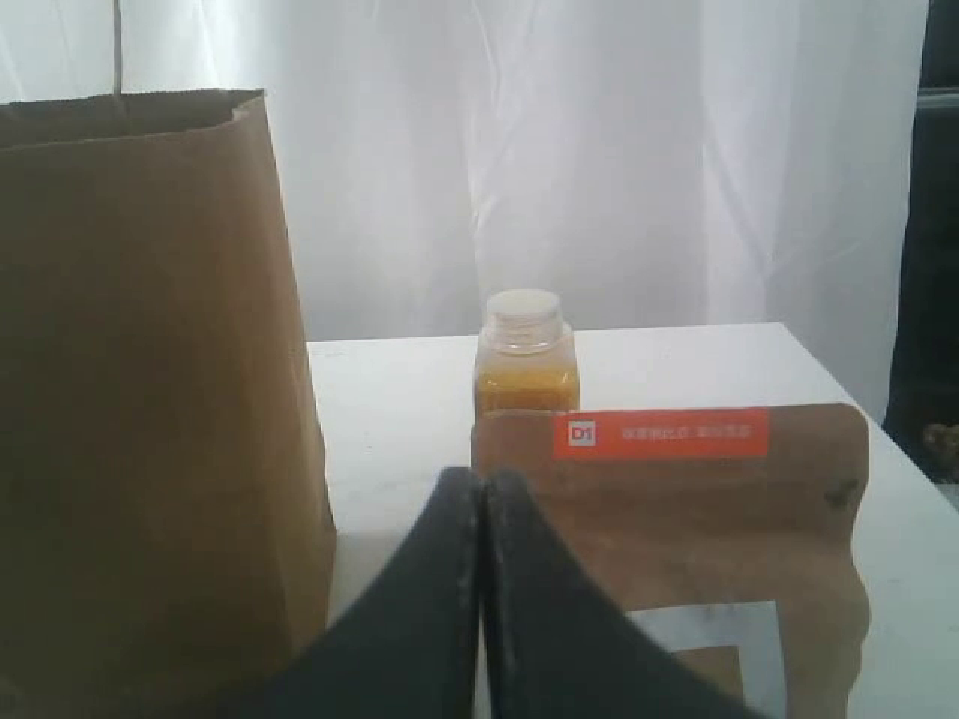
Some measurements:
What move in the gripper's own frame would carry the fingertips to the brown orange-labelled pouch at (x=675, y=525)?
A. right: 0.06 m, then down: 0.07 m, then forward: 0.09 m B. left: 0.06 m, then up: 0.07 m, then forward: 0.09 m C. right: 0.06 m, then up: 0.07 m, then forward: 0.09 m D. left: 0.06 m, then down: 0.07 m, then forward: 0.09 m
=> A
